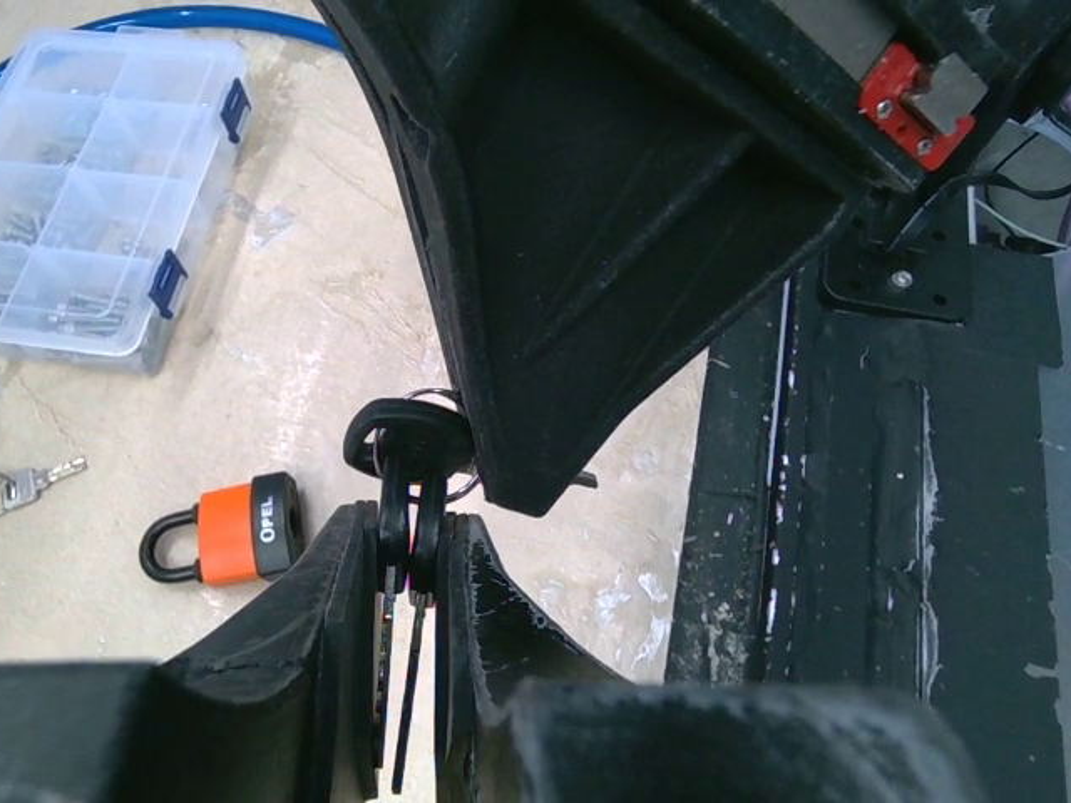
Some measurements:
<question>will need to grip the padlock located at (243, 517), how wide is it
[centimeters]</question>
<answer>4.1 centimeters</answer>
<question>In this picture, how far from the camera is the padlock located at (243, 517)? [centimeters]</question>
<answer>31.1 centimeters</answer>
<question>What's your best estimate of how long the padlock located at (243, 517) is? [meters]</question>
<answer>0.075 meters</answer>
